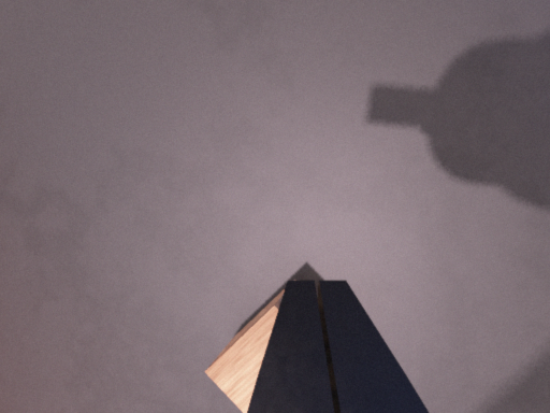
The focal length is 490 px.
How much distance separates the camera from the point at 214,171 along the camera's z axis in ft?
0.866

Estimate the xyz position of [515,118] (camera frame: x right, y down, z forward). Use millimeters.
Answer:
(107, -39, 218)

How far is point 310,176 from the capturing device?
24.9 centimetres

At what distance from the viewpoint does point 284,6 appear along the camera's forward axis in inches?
9.34

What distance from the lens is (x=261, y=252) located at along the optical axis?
10.43 inches

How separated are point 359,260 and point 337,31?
113 mm

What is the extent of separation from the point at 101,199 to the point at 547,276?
240 mm

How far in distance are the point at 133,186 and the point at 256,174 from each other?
0.075 m

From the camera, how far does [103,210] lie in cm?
28.9

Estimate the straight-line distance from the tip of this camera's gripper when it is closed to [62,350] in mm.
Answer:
260

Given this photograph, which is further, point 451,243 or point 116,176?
point 116,176

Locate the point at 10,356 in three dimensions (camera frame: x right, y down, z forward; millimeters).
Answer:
(-181, 102, 333)

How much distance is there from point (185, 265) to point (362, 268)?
10.1cm

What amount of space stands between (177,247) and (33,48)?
0.467 feet

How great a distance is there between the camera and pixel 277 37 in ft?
0.790

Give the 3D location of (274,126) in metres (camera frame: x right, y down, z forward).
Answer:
(0.000, -0.041, 0.250)

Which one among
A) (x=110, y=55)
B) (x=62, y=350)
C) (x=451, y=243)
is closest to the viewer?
(x=451, y=243)

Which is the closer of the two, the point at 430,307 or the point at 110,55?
the point at 430,307

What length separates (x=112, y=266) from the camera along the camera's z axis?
295 millimetres

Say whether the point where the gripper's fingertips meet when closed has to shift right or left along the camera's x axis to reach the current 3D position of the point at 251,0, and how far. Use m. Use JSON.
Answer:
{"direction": "left", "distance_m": 0.021}

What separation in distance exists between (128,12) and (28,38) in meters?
0.068

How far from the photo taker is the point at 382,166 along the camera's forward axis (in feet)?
0.780

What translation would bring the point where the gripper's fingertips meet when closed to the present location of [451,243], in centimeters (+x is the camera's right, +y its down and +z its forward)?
(7.6, -0.5, 11.9)

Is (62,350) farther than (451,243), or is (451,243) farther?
(62,350)

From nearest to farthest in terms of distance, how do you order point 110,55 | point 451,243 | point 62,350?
point 451,243, point 110,55, point 62,350

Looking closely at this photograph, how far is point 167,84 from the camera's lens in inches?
10.34

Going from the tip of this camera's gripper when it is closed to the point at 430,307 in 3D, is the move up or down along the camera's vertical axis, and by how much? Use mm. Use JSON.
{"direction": "down", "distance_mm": 27}
